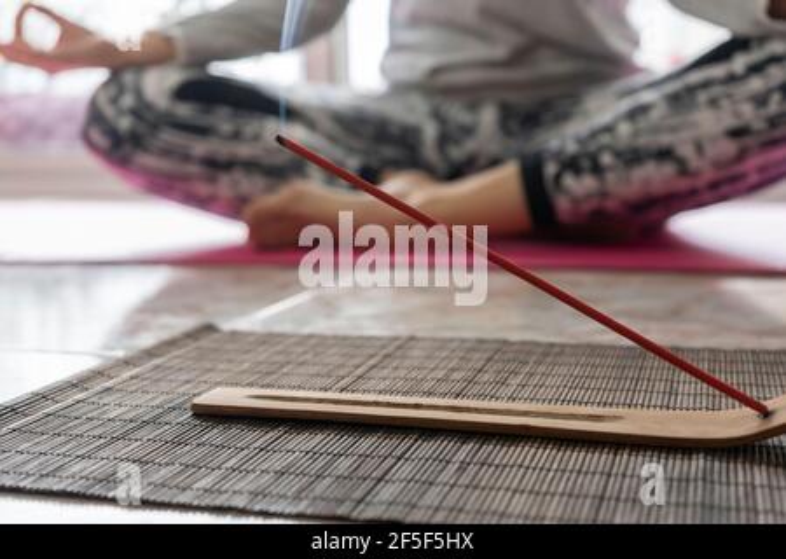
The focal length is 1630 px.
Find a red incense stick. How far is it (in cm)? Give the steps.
Pixel: (531, 280)
Edge pixels: (276, 137), (769, 413)
Span in pixels = √((769 - 276)² + (413 - 137)²) = 565 px
Actual span ≈ 20.5 cm
Distance from the camera = focal length × actual span / span in pixels = 1630 × 20.5 / 565 = 59.1 cm
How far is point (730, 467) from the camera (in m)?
0.572
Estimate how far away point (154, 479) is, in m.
0.570
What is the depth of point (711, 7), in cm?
86.7
